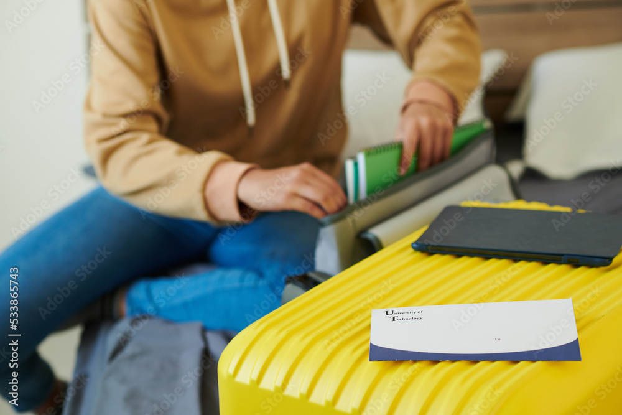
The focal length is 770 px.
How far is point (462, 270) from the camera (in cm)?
92.9
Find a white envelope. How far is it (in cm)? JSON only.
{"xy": [478, 332], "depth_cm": 81.2}
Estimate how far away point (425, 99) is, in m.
1.270
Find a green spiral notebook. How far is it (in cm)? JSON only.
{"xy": [388, 159], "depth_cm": 109.6}
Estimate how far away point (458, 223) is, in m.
1.007
